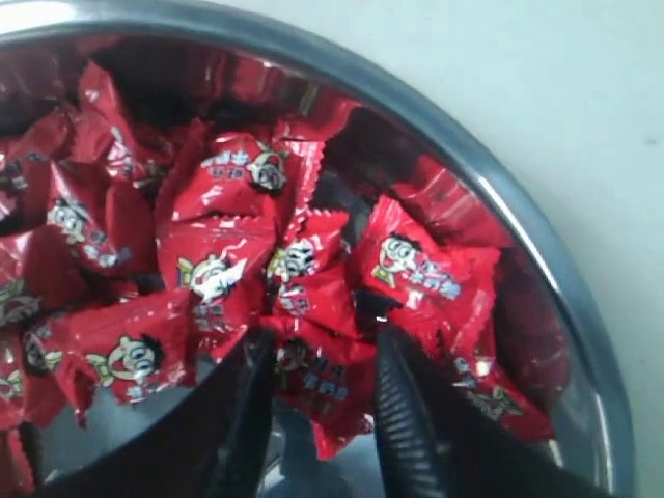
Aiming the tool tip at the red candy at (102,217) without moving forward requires 5.5 centimeters to the left and 3.0 centimeters up.
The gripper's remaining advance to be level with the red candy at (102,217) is 1.9 centimeters.
